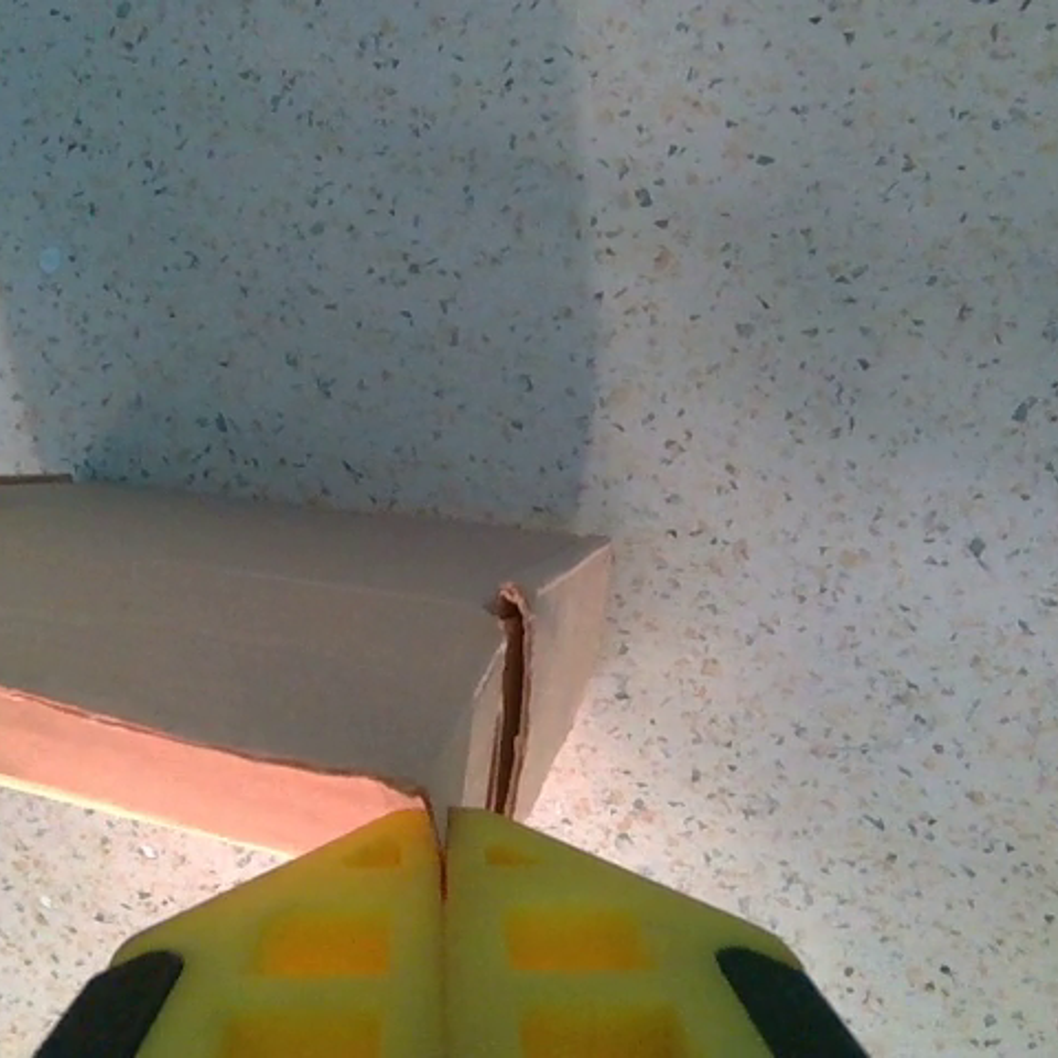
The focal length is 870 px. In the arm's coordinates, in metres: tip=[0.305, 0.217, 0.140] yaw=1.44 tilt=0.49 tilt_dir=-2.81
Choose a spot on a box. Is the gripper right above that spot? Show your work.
Box: pixel (168, 620)
Spot straight below the gripper: (562, 660)
Gap right in the picture ~ -0.043 m
Gap up in the picture ~ 0.023 m
Picture right, in the arm's axes = (cos(yaw), sin(yaw)) = (cos(1.44), sin(1.44)) = (0.130, 0.991)
Picture up, in the arm's axes = (-sin(yaw), cos(yaw)) = (-0.991, 0.130)
Move = gap right * picture right + gap up * picture up = -0.043 * (0.130, 0.991) + 0.023 * (-0.991, 0.130) = (-0.028, -0.040) m
Goal = tip + move = (0.305, 0.217) + (-0.028, -0.040) = (0.277, 0.177) m
Length of the move = sqrt((-0.028)**2 + (-0.040)**2) = 0.049 m
Lined up (within 0.02 m)? 0.049 >= 0.02, so no
